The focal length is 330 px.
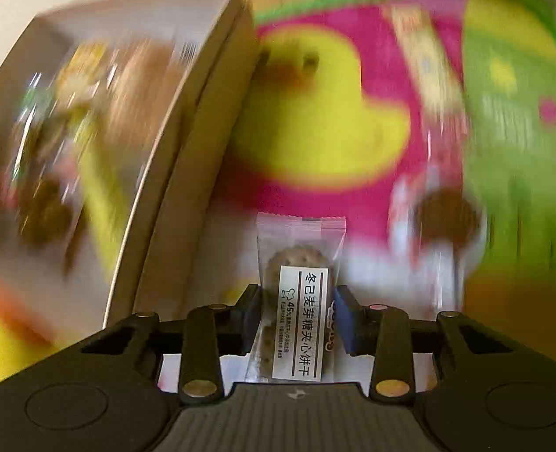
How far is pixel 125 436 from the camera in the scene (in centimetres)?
4.2

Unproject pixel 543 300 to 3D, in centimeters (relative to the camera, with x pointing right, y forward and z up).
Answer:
(15.4, 14.0, -4.5)

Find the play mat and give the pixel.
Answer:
[322, 107]

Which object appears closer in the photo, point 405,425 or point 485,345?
point 405,425

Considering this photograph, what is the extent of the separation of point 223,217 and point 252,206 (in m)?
0.02

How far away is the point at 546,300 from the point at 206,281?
20.1 cm

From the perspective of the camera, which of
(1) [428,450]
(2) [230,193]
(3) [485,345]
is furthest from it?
(2) [230,193]

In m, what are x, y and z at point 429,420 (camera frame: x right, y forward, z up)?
(0.026, 0.045, -0.034)

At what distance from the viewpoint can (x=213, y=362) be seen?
0.07 metres

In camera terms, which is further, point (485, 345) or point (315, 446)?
point (485, 345)

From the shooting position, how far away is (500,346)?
66 mm

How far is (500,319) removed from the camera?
0.475 ft

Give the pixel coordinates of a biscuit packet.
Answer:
[300,296]

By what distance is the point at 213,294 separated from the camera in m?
0.18

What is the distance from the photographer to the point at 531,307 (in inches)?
5.55

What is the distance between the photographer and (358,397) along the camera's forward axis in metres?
0.06

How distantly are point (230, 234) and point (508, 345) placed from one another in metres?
0.15

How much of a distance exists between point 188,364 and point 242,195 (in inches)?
5.15

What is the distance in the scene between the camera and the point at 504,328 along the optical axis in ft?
0.47
